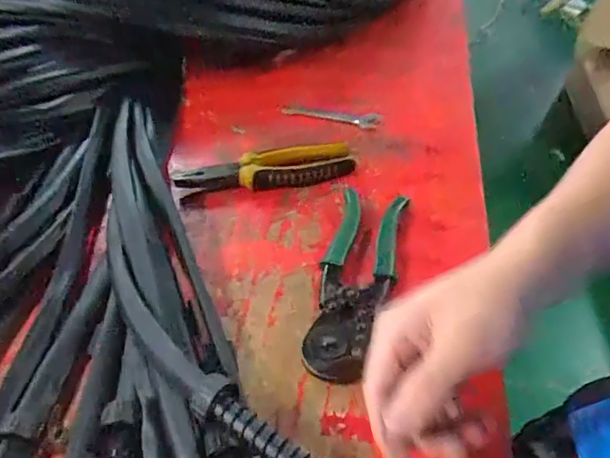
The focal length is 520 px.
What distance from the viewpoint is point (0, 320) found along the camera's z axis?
430 mm

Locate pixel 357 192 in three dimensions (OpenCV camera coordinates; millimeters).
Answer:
(56, -39, 561)

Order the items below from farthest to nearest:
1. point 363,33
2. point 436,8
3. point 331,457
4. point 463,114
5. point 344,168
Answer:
point 463,114 > point 436,8 > point 363,33 > point 344,168 > point 331,457

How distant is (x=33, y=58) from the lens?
2.143ft

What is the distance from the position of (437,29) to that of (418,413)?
1.073 meters

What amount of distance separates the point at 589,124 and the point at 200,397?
1.980m

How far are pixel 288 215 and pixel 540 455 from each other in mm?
310

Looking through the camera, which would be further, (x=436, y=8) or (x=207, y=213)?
(x=436, y=8)

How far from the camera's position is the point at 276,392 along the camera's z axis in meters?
0.398

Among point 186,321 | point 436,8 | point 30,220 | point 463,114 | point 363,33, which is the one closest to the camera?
point 186,321

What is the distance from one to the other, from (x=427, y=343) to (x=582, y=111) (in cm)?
191.5

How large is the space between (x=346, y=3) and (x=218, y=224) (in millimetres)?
508

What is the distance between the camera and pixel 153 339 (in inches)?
15.43

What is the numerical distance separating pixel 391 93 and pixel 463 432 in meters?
0.966

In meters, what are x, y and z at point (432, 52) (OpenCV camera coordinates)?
(0.292, -0.404, 1.200)

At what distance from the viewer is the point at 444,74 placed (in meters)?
1.275

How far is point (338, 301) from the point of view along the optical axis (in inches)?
17.33

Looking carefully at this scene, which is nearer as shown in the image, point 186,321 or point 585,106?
point 186,321

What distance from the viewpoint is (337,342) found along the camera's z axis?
40.8 cm

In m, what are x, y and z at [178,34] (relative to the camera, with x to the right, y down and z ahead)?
(-0.204, -0.312, 0.827)

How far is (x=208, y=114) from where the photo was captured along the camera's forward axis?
0.764 meters

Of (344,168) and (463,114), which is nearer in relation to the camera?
(344,168)

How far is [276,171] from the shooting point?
561 millimetres
